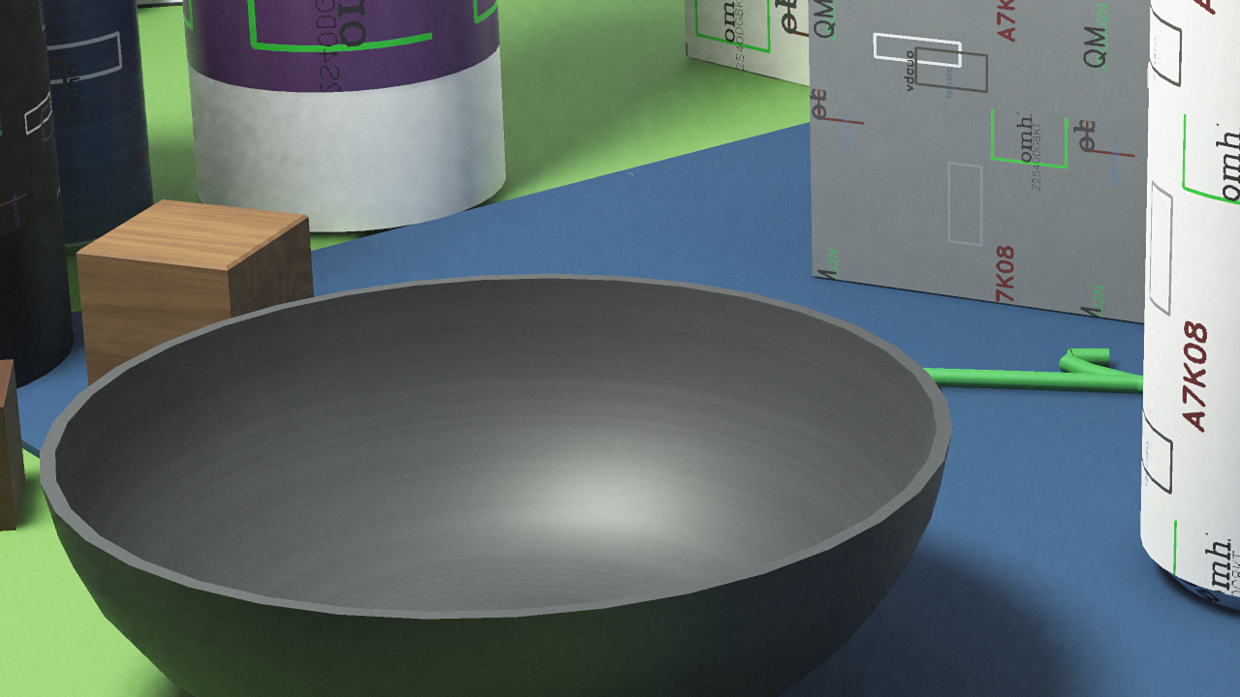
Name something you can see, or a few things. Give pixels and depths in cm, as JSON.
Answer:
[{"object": "bowl", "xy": [500, 491], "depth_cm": 77.3}]

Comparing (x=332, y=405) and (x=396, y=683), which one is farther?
(x=332, y=405)

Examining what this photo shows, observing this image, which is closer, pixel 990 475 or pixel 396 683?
pixel 396 683

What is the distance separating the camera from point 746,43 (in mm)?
1124

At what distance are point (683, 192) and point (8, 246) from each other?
21.7 centimetres

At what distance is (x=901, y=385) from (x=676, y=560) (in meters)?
0.065

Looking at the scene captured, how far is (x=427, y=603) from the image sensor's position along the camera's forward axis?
74.9 centimetres

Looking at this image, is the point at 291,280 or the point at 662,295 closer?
the point at 662,295

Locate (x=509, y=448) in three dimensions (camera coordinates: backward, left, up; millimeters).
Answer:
(-777, 24, -22)

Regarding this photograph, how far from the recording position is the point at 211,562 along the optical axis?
0.737 m

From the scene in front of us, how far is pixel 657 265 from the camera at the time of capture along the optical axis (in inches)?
37.57

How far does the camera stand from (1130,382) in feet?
2.804

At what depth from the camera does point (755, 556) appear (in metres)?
0.744

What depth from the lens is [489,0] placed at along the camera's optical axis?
99.9 cm

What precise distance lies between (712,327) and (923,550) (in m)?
0.067

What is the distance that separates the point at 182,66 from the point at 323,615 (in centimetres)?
55.8

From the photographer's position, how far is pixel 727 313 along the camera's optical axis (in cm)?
76.7

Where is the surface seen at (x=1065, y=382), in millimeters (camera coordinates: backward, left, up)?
(-858, -106, -8)
